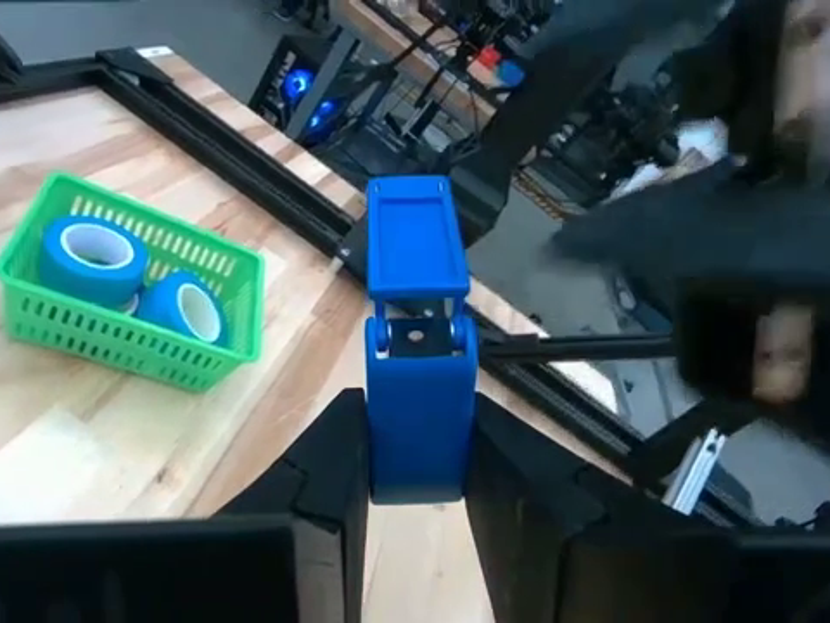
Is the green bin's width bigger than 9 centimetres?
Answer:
yes
